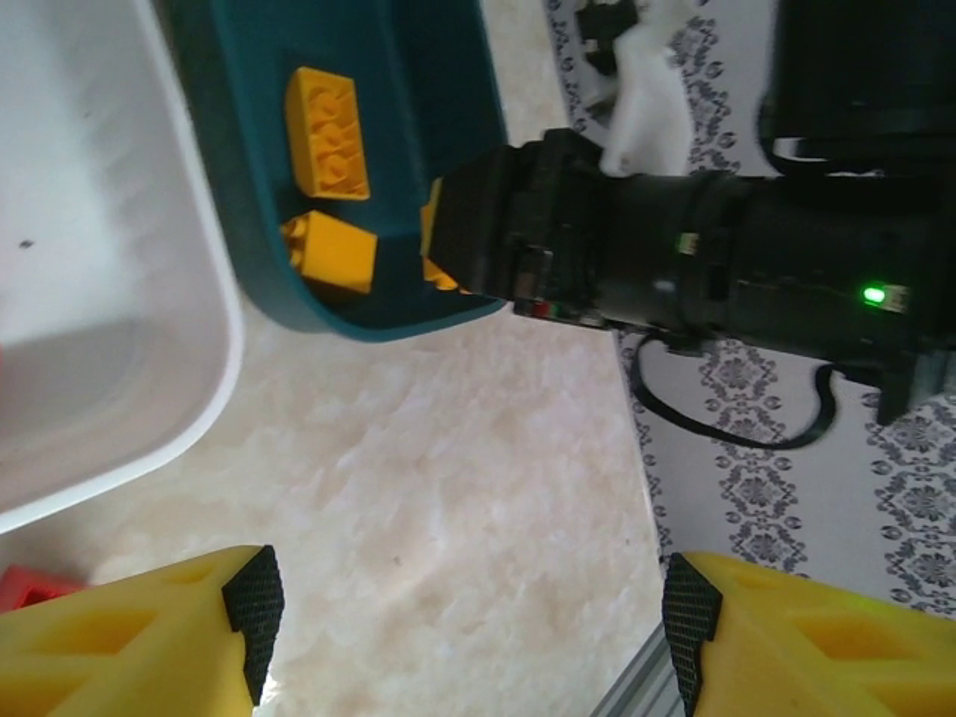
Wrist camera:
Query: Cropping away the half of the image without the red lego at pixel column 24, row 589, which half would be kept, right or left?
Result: left
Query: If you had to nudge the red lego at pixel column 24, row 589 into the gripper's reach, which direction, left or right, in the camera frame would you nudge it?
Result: right
